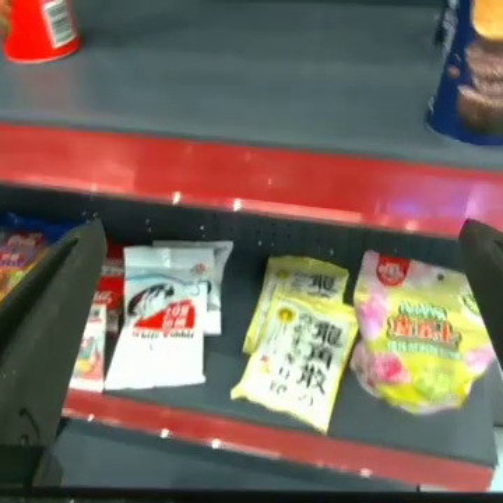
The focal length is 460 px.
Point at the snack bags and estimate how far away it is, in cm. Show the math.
Pixel: (287, 343)
Edges: (258, 339), (342, 371)
Size in the image = √((342 - 258)² + (371 - 339)²) = 90 px
Actual size ≈ 12.4 cm
Depth = focal length · actual size / size in the image = 460 · 12.4 / 90 = 63.4 cm
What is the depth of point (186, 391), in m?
0.638
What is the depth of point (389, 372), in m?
0.589
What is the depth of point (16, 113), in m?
0.325
